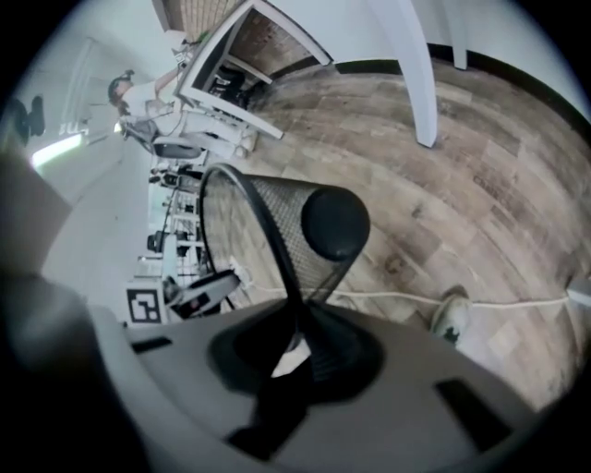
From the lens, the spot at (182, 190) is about 3180 millimetres away.
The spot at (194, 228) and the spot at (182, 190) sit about 1191 millimetres from each other.
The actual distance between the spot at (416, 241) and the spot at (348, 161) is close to 414 millimetres.
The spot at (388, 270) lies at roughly 409 millimetres from the camera.
